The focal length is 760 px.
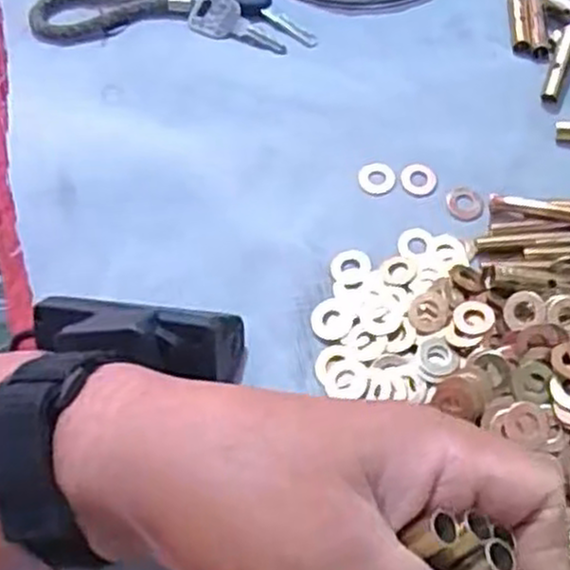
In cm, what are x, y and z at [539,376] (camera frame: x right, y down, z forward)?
(9.5, 3.4, 27.8)

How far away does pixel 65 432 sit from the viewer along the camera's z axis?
0.228 metres

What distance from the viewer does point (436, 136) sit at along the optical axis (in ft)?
1.160

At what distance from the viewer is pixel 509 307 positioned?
29.4cm

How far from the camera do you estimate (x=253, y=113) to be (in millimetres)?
360

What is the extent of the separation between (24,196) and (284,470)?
186mm

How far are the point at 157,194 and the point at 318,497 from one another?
17.1cm

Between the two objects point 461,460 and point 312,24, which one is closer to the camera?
point 461,460

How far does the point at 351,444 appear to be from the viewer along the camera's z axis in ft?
0.694

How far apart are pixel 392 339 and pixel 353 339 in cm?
1.5

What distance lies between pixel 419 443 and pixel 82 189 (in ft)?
0.623

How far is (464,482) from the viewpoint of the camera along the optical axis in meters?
0.212

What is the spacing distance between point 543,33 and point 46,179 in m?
0.259

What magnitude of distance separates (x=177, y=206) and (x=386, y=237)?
89 mm

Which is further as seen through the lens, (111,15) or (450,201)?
(111,15)

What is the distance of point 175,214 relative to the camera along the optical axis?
1.081 ft

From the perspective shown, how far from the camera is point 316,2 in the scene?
0.401 metres

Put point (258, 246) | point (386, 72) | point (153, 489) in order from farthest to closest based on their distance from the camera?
point (386, 72) > point (258, 246) > point (153, 489)

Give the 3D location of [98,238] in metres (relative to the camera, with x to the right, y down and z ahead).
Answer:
(-0.074, -0.021, 0.329)

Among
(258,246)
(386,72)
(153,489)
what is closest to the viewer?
(153,489)

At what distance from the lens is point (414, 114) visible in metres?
0.360

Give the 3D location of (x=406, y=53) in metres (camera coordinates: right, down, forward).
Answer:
(0.062, -0.120, 0.377)

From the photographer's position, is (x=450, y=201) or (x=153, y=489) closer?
(x=153, y=489)
